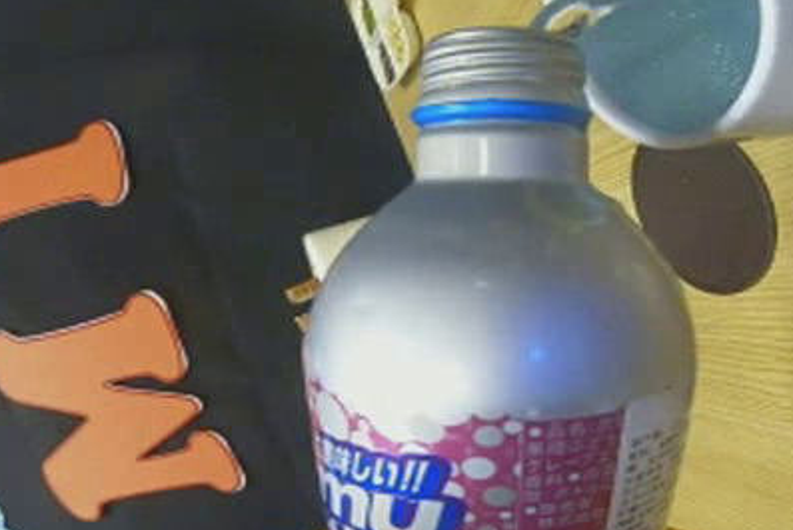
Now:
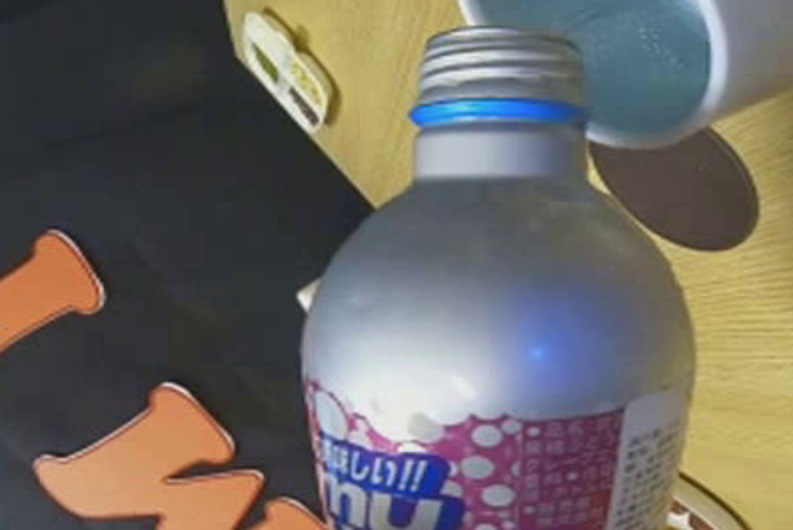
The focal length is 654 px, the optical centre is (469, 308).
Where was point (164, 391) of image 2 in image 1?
[143, 297]
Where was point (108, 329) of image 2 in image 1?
[116, 225]
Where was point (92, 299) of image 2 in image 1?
[114, 193]
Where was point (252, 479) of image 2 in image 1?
[190, 404]
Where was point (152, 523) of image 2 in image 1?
[74, 423]
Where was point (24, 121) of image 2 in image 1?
[122, 5]
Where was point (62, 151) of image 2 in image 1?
[145, 44]
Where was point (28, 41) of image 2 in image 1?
out of view
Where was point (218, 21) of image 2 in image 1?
out of view
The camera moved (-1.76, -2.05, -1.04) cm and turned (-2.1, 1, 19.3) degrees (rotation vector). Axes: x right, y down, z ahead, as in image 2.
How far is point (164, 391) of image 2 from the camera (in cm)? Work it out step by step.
In image 1: (143, 297)
Lens distortion: too large to triangulate
Estimated depth ≈ 65.9 cm
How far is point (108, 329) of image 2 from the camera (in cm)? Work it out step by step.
In image 1: (116, 225)
Lens distortion: too large to triangulate
Estimated depth ≈ 63.9 cm
